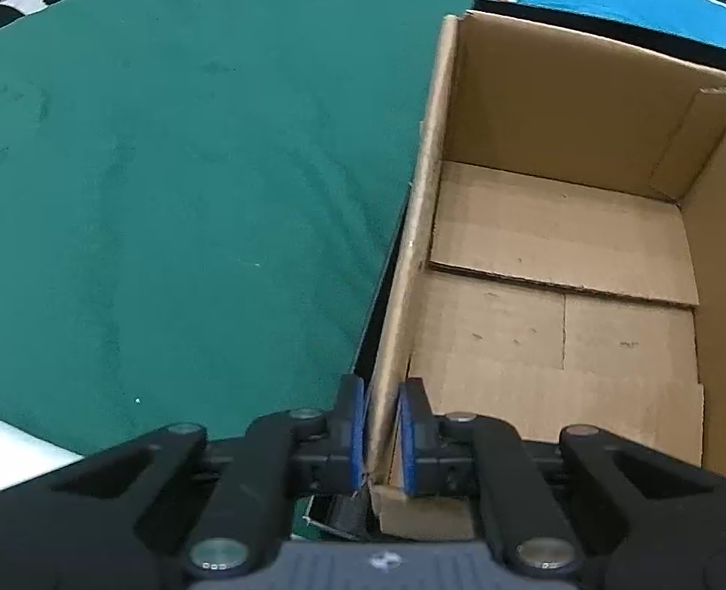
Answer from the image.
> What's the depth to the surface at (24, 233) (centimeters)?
32.4 centimeters.
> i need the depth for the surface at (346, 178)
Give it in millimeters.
318 millimeters.
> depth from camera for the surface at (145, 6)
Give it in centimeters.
44.1 centimeters.
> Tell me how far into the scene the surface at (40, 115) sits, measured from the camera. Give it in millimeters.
384 millimeters.
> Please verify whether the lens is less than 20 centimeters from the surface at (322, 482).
Yes.
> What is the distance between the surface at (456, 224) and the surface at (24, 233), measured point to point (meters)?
0.280 meters.
